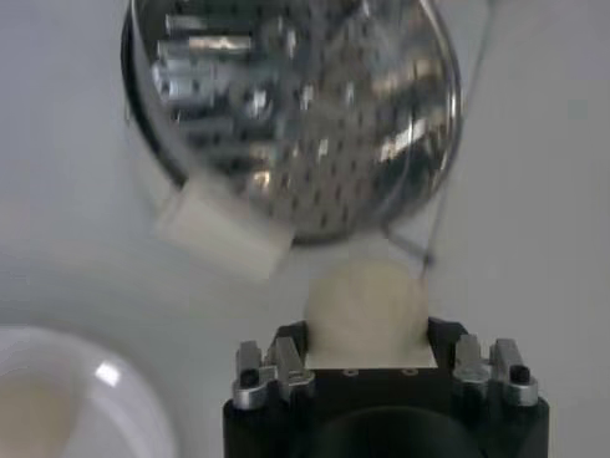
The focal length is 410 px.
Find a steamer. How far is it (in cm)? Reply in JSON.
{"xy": [294, 113], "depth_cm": 37.5}
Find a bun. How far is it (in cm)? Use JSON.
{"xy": [365, 309], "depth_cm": 22.7}
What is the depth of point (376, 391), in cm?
15.5
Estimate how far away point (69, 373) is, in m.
0.379
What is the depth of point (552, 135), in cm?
55.3
